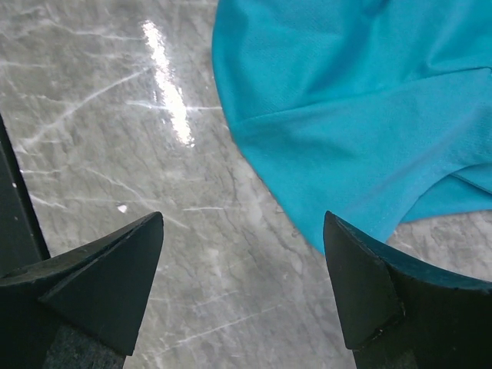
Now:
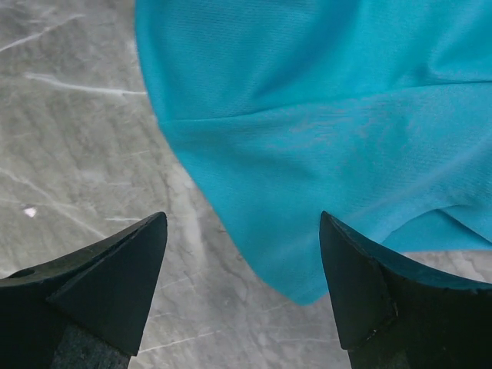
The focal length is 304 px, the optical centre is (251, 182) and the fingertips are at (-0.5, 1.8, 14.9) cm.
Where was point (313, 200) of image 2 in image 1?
[352, 175]
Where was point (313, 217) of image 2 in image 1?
[354, 190]
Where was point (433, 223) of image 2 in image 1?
[451, 188]
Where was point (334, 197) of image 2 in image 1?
[369, 169]
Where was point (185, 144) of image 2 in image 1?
[251, 139]
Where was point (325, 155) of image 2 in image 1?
[359, 136]
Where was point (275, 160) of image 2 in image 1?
[321, 144]
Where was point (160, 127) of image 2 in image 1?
[229, 130]
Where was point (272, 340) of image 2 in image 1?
[327, 310]
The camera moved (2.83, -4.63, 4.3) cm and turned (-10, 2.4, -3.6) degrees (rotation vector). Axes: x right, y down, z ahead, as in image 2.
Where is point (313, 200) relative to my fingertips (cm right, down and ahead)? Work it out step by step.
Match in image 1: (352, 175)
Lens distortion: small
Corrected for the turn = (352, 175) rotated by (10, -2.4, 3.6) degrees = (342, 128)
Parallax in y = 128 − 200 = -72 px
Pixels from centre = 128 − 182 = -54 px
Depth = (focal length × move down − pixels from centre × move ahead) ÷ parallax = (304 × (-4.63) − (-54) × 4.3) ÷ (-72) = (-1407.52 − (-232.2)) ÷ (-72) = -1175.32 ÷ (-72) = 16.3 cm
Right of the camera = (x − centre x) × depth ÷ focal length = (313 − 251) × 16.3 ÷ 304 = 3.3 cm
Down from the camera = (y − centre y) × depth ÷ focal length = (200 − 182) × 16.3 ÷ 304 = 1.0 cm
Offset = (right, down, depth) − fingertips = (3.3, 1.0, 16.3) − (-0.5, 1.8, 14.9) = (3.8, -0.8, 1.4) cm
Between the fingers? no
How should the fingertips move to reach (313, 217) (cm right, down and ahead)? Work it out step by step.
Match in image 1: (354, 190)
Lens distortion: small
Corrected for the turn = (354, 190) rotated by (10, -2.4, 3.6) degrees = (342, 143)
Parallax in y = 143 − 217 = -74 px
Pixels from centre = 143 − 182 = -39 px
Depth = (focal length × move down − pixels from centre × move ahead) ÷ parallax = (304 × (-4.63) − (-39) × 4.3) ÷ (-74) = (-1407.52 − (-167.7)) ÷ (-74) = -1239.82 ÷ (-74) = 16.8 cm
Right of the camera = (x − centre x) × depth ÷ focal length = (313 − 251) × 16.8 ÷ 304 = 3.4 cm
Down from the camera = (y − centre y) × depth ÷ focal length = (217 − 182) × 16.8 ÷ 304 = 1.9 cm
Offset = (right, down, depth) − fingertips = (3.4, 1.9, 16.8) − (-0.5, 1.8, 14.9) = (3.9, 0.1, 1.9) cm
Between the fingers? maybe
